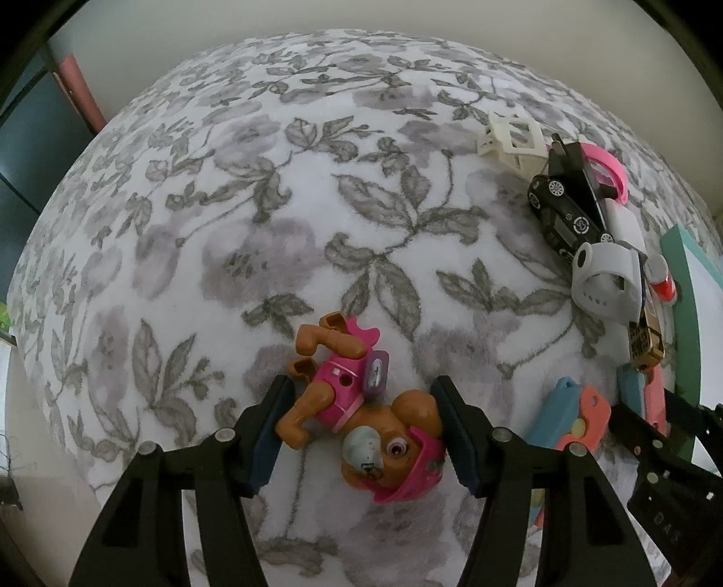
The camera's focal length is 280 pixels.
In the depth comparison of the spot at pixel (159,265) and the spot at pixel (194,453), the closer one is the spot at pixel (194,453).
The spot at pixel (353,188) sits 6 inches from the camera.
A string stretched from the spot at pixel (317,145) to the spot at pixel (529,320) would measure 7 inches.
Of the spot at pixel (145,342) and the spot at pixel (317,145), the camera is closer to the spot at pixel (145,342).
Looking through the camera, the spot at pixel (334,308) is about 5 inches away.
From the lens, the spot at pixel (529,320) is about 5 inches away.
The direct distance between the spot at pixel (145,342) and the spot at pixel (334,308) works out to 5 inches.
